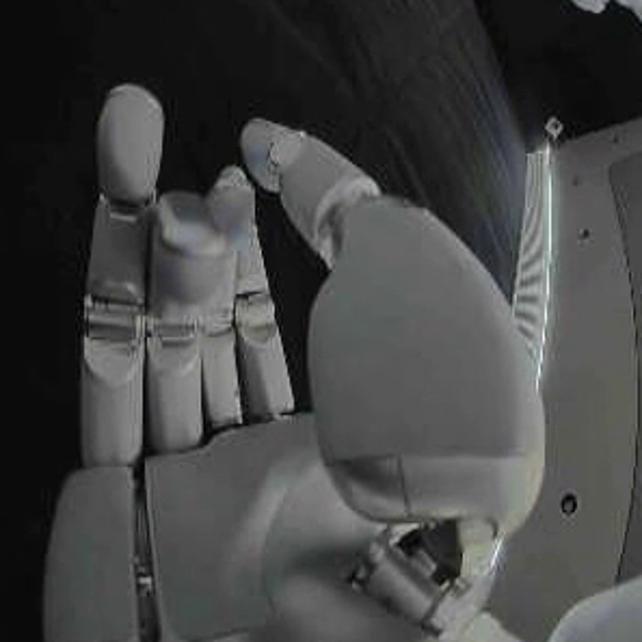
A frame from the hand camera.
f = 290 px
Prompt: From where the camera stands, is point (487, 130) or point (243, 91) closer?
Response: point (243, 91)

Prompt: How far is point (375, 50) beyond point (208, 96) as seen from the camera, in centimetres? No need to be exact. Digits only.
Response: 33

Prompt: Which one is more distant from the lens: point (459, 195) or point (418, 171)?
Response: point (459, 195)

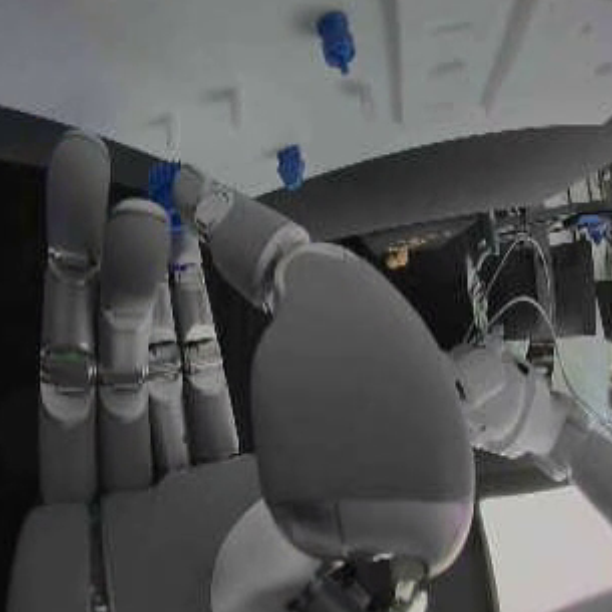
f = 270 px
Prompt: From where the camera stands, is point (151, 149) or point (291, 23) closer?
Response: point (291, 23)

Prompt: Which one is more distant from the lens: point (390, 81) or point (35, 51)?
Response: point (390, 81)

